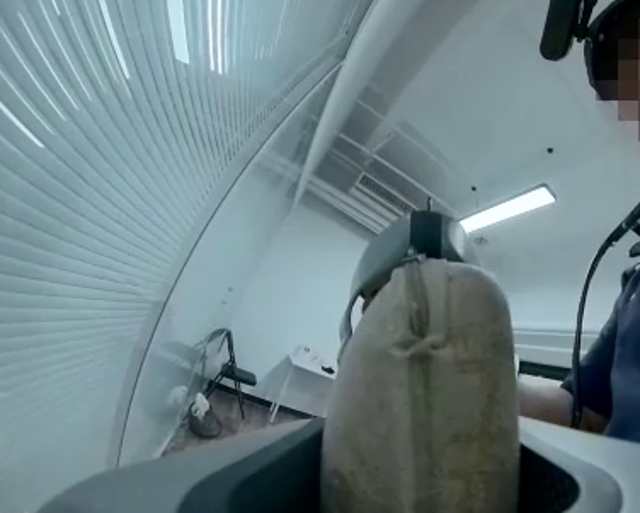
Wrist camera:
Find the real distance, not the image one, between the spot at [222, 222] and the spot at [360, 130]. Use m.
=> about 2.44 metres
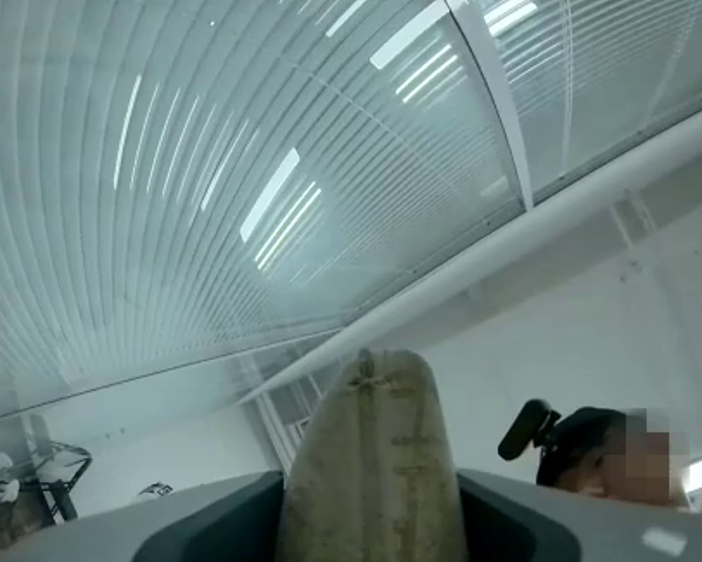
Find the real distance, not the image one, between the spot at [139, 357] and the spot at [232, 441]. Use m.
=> about 2.79 metres
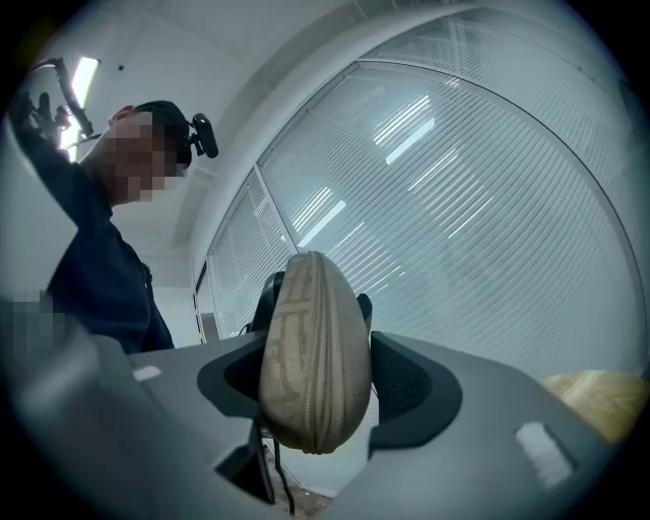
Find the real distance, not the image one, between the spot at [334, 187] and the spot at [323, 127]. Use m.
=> about 0.43 metres
